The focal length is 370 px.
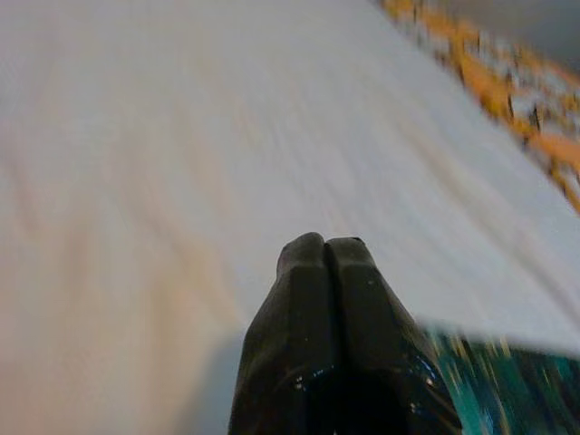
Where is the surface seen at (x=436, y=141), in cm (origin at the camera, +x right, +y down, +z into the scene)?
(14.4, -7.9, 37.5)

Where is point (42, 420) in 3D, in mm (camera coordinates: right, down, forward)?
(-81, 64, 116)

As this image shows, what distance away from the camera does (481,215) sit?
308 mm

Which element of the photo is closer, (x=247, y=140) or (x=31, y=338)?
(x=31, y=338)

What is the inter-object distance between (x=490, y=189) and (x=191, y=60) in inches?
11.53

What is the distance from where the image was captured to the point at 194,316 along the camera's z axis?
0.157m

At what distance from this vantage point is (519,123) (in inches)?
20.07

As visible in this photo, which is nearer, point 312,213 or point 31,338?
point 31,338

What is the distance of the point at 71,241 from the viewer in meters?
0.160

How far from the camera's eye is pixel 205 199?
0.205 meters

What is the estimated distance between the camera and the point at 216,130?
252 mm

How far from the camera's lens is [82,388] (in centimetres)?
12.6

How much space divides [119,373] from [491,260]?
247 millimetres

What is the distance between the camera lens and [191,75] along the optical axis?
0.947 ft

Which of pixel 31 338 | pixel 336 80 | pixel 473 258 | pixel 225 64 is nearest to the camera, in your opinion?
pixel 31 338

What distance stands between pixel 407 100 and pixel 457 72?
0.705 ft

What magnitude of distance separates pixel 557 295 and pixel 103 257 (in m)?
0.297

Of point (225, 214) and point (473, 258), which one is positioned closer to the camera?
point (225, 214)

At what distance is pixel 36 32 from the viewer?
0.832ft

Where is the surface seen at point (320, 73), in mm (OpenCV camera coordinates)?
(26, -152, 383)

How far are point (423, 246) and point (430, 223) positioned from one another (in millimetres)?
31

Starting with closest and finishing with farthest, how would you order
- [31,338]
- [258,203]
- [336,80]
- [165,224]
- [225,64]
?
1. [31,338]
2. [165,224]
3. [258,203]
4. [225,64]
5. [336,80]

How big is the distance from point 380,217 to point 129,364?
0.177 meters
